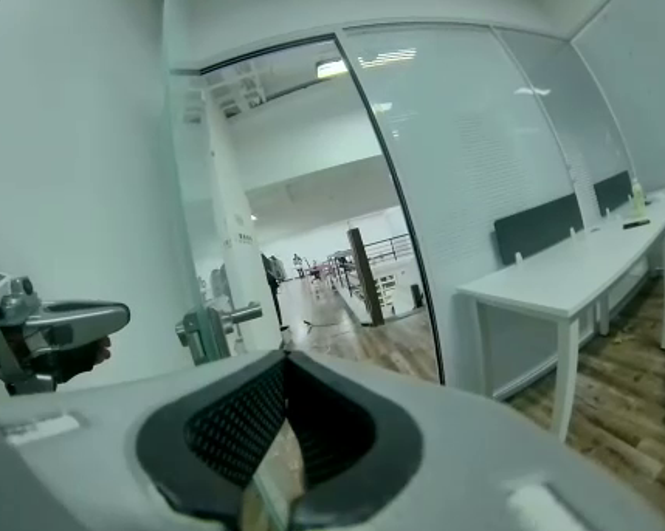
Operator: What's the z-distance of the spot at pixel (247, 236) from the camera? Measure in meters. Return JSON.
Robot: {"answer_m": 2.381}
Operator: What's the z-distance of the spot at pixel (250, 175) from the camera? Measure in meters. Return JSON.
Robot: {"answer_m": 2.771}
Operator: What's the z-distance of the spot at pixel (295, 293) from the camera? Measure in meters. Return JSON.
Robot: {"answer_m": 3.652}
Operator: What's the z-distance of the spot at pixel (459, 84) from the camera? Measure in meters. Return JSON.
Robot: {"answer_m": 1.066}
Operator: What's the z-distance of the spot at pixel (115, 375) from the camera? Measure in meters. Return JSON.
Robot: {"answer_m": 0.512}
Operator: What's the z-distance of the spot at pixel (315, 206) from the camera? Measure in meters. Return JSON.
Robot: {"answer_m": 3.338}
